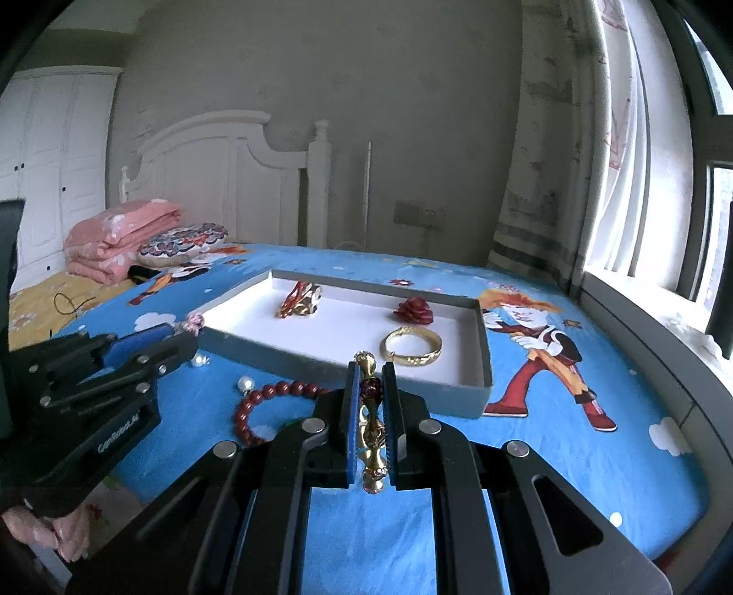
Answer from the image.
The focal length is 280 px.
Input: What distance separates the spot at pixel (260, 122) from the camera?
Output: 97.0 cm
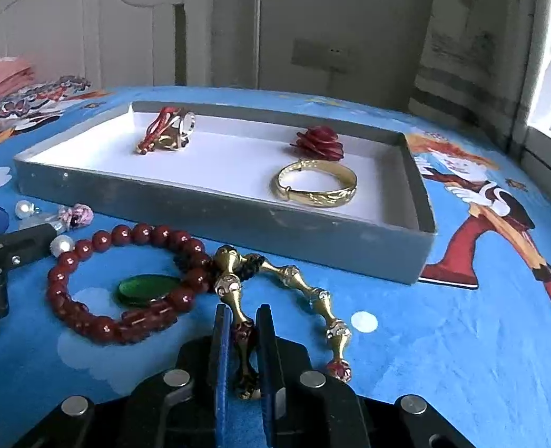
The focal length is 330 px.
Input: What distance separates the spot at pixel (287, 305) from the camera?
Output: 14.4 cm
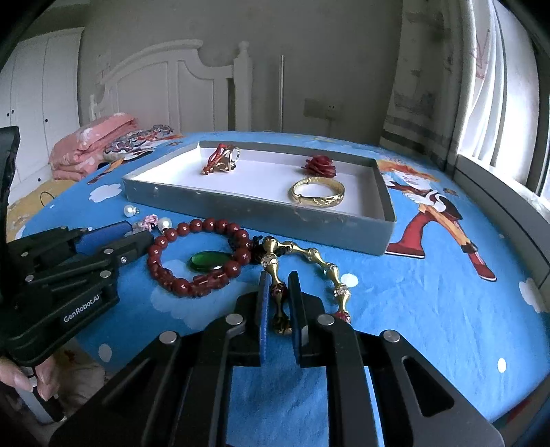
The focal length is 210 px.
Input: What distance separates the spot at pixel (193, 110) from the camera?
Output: 98.8 cm
